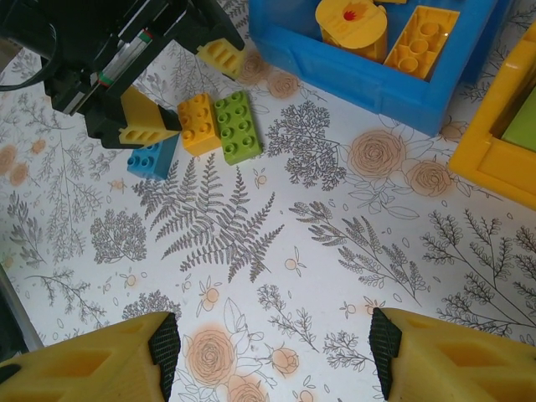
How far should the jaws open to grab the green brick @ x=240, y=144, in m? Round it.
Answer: Maybe 0.03 m.
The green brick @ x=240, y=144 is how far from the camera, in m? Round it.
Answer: 0.28 m or so.
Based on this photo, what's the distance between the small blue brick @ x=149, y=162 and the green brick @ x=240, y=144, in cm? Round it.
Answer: My estimate is 8 cm.
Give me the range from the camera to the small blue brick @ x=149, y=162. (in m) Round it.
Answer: 0.29 m from the camera.
